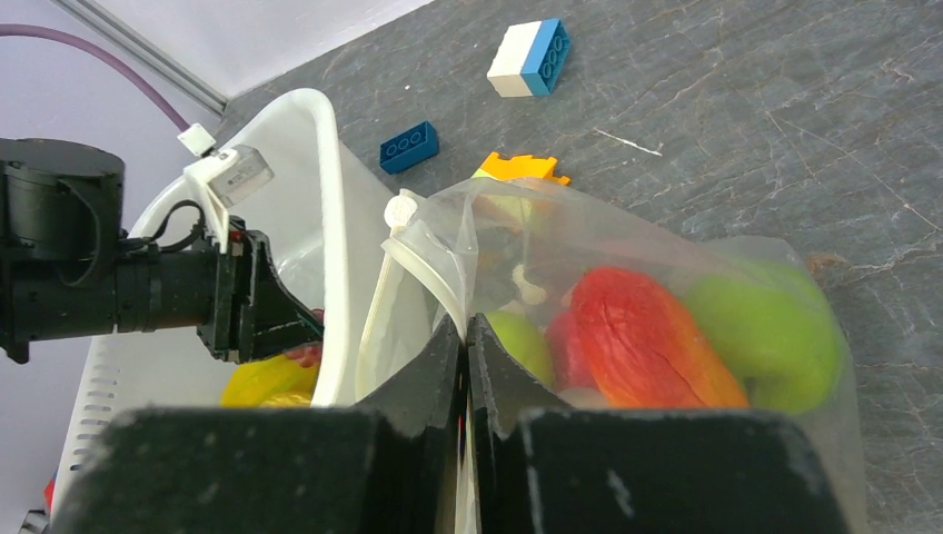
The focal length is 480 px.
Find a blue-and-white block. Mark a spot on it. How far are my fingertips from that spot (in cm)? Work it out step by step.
Where the fingertips would meet: at (464, 323), depth ~ 15.0 cm
Blue-and-white block: at (525, 69), depth ~ 44.3 cm
Forward = object depth - fingertip depth = 44.3 - 15.0 = 29.3 cm
Right of the fingertips ~ 5.4 cm
Down from the fingertips ~ -20.1 cm
Straight-line distance = sqrt(forward**2 + right**2 + down**2) = sqrt(29.3**2 + 5.4**2 + (-20.1)**2) = 35.9 cm
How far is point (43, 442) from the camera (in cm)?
66.9
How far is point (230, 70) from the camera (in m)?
0.86
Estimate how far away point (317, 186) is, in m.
0.50
